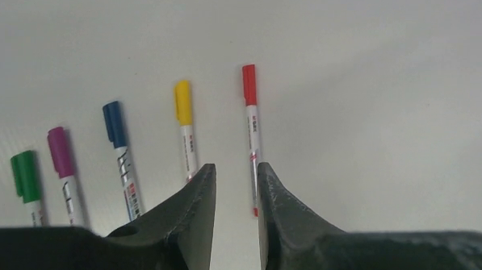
Operator: how far from the red cap located at column 249, row 69 are the gripper tips right now
[A] 4.1 cm [B] 17.0 cm [C] 8.4 cm
Robot: B
Operator: is the purple-capped pen located at column 59, row 147 left of the jaws
[A] Yes [B] No
Robot: A
Operator: Is the yellow cap located at column 182, row 93 positioned to the left or right of the gripper in this frame?
[A] left [B] right
Robot: A
Operator: What is the separation between the fingertips and the blue-capped pen located at column 111, row 110?
[A] 16.8 cm [B] 32.7 cm
Robot: A
